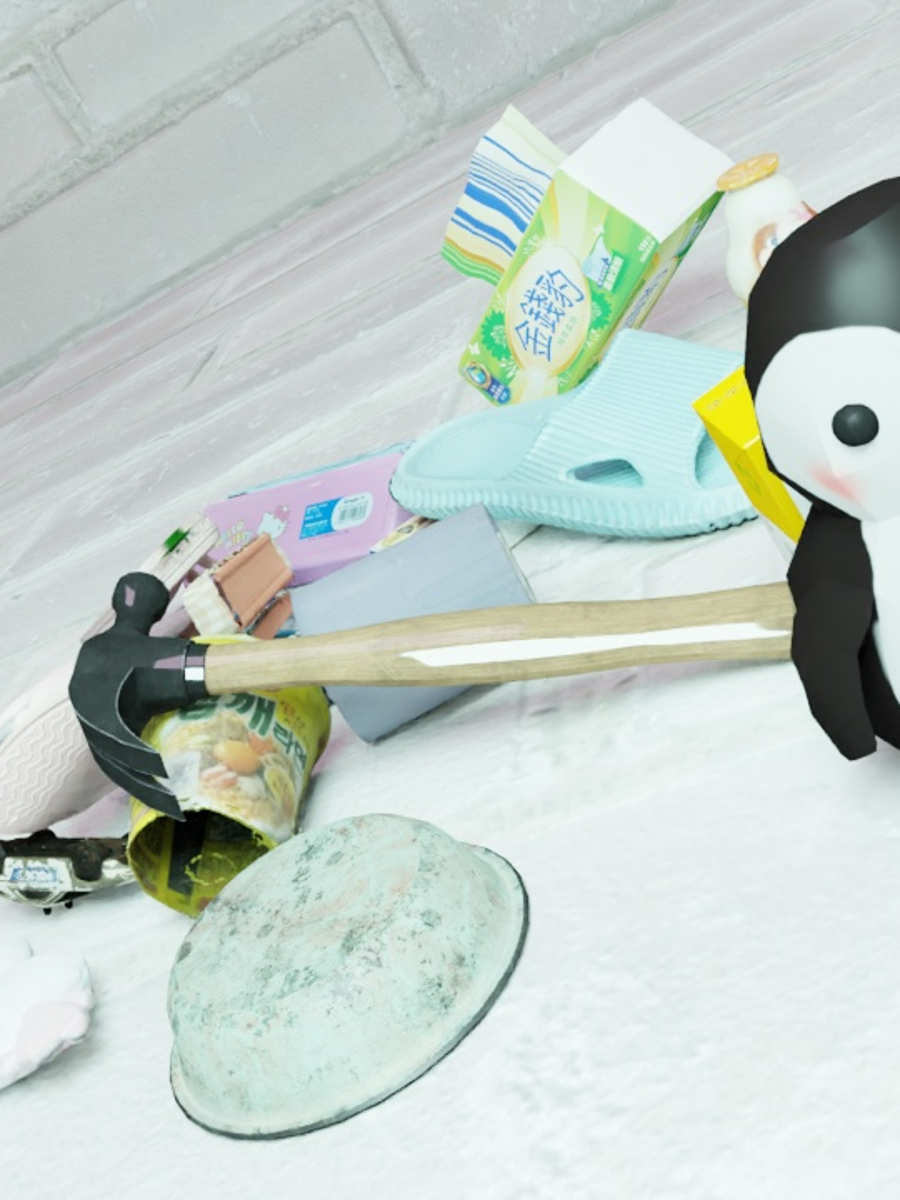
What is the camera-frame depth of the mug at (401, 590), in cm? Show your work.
Edges: (326, 693), (531, 589)
Actual size across the line of sight ≈ 11.5 cm
Apparent size = √((531 − 326)² + (693 − 589)²) = 230 px
Focal length ≈ 1530 px
Distance = focal length × actual size / apparent size = 1530 × 11.5 / 230 = 76.5 cm
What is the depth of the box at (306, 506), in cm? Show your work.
Edges: (206, 564), (400, 504)
Actual size across the line of sight ≈ 13.9 cm
Apparent size = √((400 − 206)² + (564 − 504)²) = 203 px
Distance = focal length × actual size / apparent size = 1530 × 13.9 / 203 = 104.8 cm
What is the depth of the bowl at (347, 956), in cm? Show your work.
Edges: (176, 1103), (502, 856)
Actual size across the line of sight ≈ 15.7 cm
Apparent size = √((502 − 176)² + (1103 − 856)²) = 409 px
Distance = focal length × actual size / apparent size = 1530 × 15.7 / 409 = 58.7 cm
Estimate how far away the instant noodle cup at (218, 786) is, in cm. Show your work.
Edges: (198, 702), (198, 916)
Actual size across the line of sight ≈ 9.9 cm
Apparent size = 916 − 702 = 214 px
Distance = focal length × actual size / apparent size = 1530 × 9.9 / 214 = 70.8 cm
